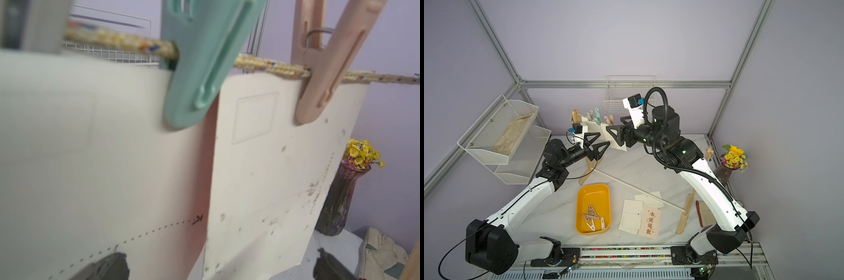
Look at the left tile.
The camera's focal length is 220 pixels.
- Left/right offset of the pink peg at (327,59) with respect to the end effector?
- 3.7 centimeters to the right
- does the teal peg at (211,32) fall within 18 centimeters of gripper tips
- Yes
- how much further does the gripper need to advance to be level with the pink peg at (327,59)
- Approximately 2.1 centimeters
